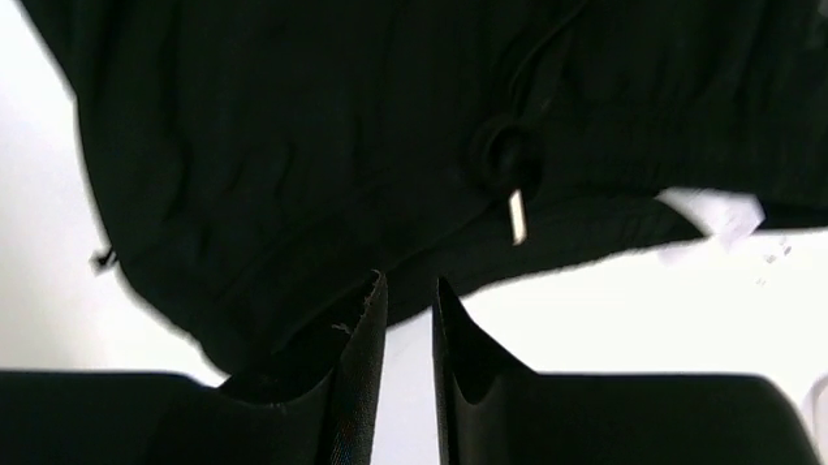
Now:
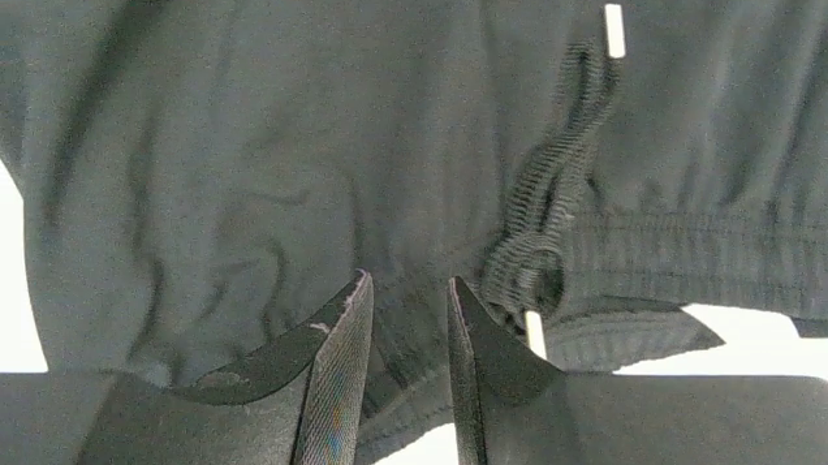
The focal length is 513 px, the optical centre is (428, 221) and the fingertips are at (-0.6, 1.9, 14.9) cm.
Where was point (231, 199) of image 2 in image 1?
[245, 87]
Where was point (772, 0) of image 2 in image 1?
out of view
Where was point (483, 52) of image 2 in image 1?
out of view
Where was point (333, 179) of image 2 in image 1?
[335, 66]
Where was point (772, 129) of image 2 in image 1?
[740, 22]
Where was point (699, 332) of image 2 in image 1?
[677, 221]
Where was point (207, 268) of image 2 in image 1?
[227, 149]
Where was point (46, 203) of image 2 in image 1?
[92, 86]
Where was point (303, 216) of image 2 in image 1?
[309, 103]
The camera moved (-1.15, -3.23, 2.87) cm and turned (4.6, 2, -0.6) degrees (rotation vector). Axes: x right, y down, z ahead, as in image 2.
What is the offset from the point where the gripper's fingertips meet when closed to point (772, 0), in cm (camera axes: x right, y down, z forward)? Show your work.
In image 1: out of view, so can't triangulate
Depth ≈ 21.1 cm
Right of the camera ≈ 14.4 cm
Down from the camera ≈ -9.2 cm
Offset = (right, down, depth) - fingertips = (14.4, -9.2, 21.1) - (-0.6, 1.9, 14.9) = (15.0, -11.1, 6.2) cm
Is that point where the fingertips would close? no
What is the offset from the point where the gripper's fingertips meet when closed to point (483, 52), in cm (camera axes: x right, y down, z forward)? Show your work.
In image 1: out of view, so can't triangulate
Depth ≈ 19.0 cm
Right of the camera = (x - centre x) * depth / focal length = (483 - 428) * 19.0 / 513 = 2.0 cm
Down from the camera = (y - centre y) * depth / focal length = (52 - 221) * 19.0 / 513 = -6.3 cm
Offset = (right, down, depth) - fingertips = (2.0, -6.3, 19.0) - (-0.6, 1.9, 14.9) = (2.6, -8.2, 4.1) cm
Is that point where the fingertips would close? no
